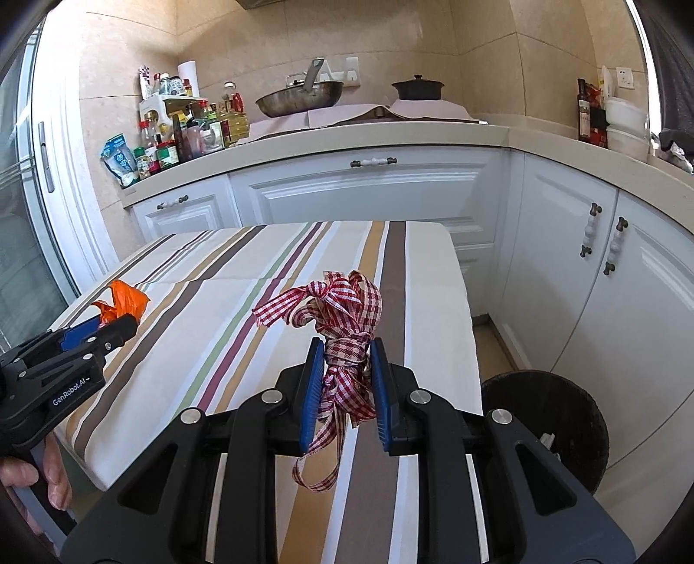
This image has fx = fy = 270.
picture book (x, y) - Not in frame
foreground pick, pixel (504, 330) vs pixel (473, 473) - Pixel (473, 473)
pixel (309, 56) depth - 867 millimetres
